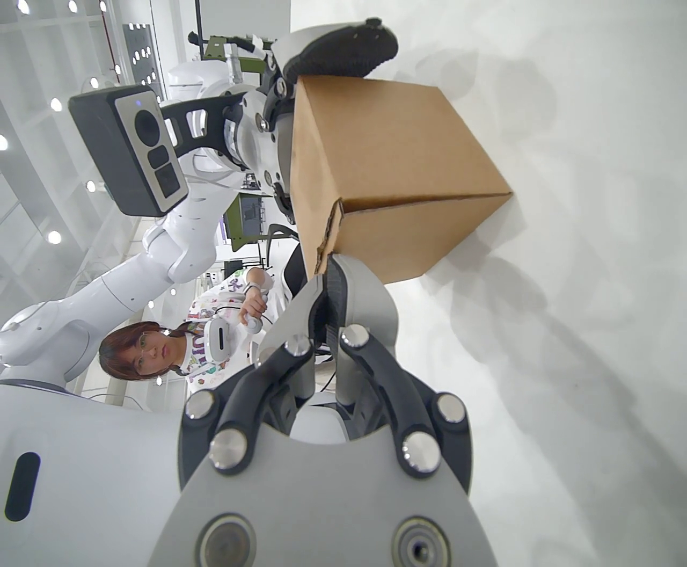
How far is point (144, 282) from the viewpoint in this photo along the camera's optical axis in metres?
0.45

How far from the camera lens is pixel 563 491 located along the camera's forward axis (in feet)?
0.32

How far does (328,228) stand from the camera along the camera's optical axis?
0.10 m

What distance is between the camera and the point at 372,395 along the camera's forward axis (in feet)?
0.25

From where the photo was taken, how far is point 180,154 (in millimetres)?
188

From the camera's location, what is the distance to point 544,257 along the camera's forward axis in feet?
0.32

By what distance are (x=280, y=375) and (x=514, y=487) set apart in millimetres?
147

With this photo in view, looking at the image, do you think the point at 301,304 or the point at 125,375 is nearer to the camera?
the point at 301,304

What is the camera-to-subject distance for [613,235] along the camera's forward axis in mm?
75

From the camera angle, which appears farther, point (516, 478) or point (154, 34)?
point (154, 34)

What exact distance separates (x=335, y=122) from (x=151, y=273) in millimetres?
492

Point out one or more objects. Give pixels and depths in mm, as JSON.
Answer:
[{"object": "carton", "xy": [397, 161], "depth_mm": 103}]

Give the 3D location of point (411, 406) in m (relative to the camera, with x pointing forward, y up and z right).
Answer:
(0.063, -0.035, 0.019)

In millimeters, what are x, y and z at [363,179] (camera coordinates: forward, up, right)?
(96, 34, 10)

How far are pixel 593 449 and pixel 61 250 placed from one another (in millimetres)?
6171

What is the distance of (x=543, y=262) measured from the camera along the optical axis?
0.324 ft

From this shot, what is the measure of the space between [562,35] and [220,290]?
3.390 feet

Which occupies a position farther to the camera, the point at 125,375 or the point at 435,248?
the point at 125,375
